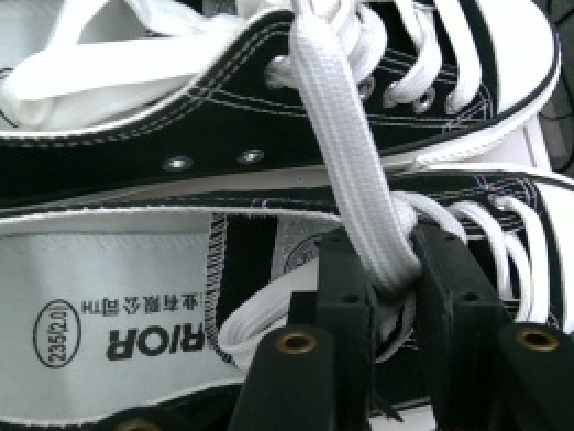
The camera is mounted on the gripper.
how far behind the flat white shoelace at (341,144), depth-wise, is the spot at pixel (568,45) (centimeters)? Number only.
129.3
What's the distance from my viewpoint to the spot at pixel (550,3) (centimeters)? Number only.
138.8
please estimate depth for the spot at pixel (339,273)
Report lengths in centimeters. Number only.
8.8
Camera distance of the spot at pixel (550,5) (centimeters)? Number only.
138.7
